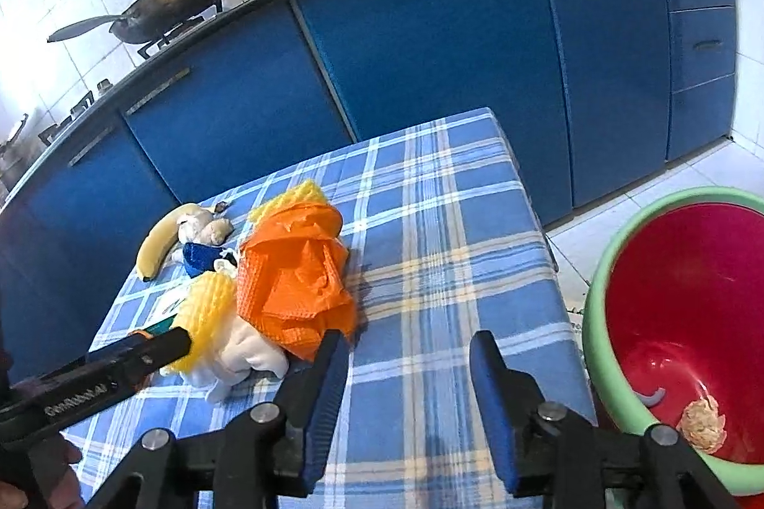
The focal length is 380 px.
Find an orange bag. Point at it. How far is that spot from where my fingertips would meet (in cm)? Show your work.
Where the fingertips would meet: at (413, 347), depth: about 12.9 cm
Orange bag: at (290, 290), depth: about 23.4 cm
Ahead = object depth - fingertip depth = 23.4 - 12.9 = 10.5 cm
Right of the fingertips: about -7.8 cm
Down from the fingertips: about -0.6 cm
Distance = sqrt(ahead^2 + right^2 + down^2) = sqrt(10.5^2 + (-7.8)^2 + (-0.6)^2) = 13.1 cm
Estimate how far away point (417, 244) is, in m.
0.30
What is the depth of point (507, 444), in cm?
7.2
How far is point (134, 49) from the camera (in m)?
0.83
